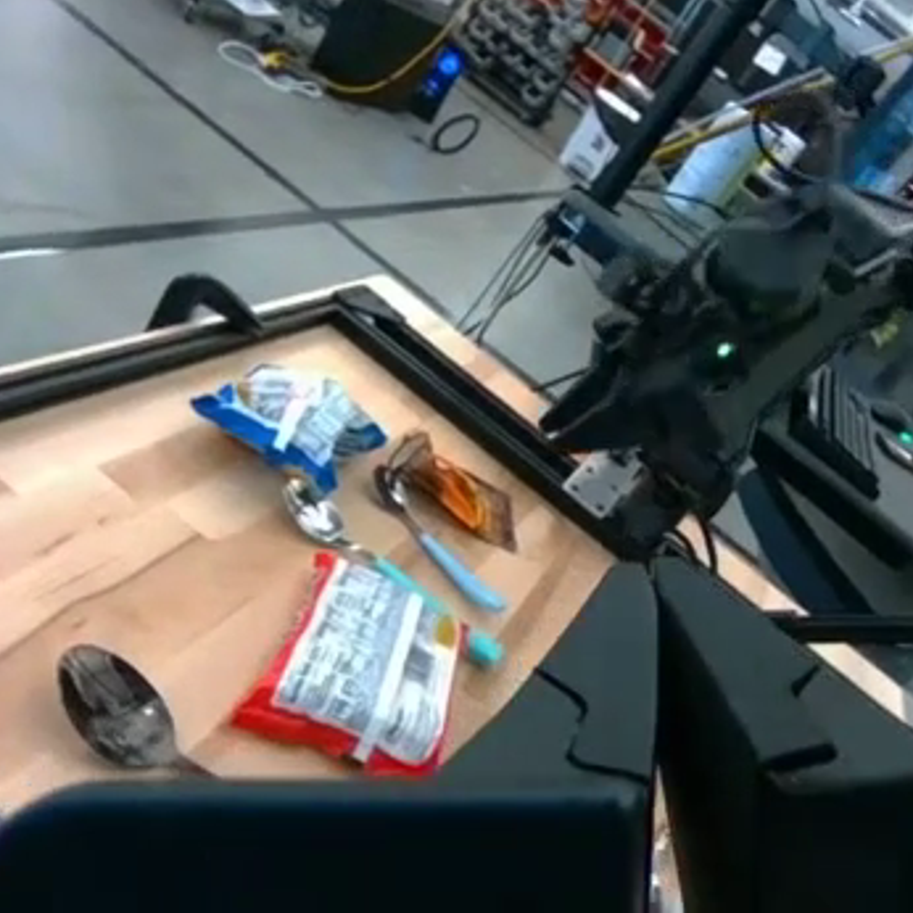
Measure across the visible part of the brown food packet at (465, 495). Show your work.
Actual size ≈ 12.6 cm
Edges: (400, 446), (514, 532)
Size in the image = √((514 - 400)² + (532 - 446)²) = 143 px
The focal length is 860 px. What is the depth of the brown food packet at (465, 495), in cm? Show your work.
Depth = focal length × actual size / size in the image = 860 × 12.6 / 143 = 75.8 cm
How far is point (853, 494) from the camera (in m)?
1.22
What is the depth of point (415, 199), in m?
4.06
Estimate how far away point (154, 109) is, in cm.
314.6
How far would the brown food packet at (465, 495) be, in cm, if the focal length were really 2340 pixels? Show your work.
Depth = focal length × actual size / size in the image = 2340 × 12.6 / 143 = 206.2 cm
